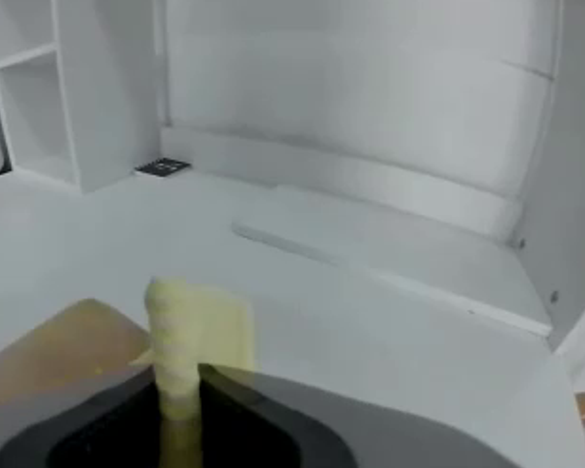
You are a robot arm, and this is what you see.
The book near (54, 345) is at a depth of 12.7 centimeters.
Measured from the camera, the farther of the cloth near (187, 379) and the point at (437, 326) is the point at (437, 326).
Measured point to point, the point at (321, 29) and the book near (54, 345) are 54.8 centimeters apart.
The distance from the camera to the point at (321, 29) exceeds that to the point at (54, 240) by 15.4 centimeters.
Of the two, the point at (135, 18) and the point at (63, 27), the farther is the point at (135, 18).
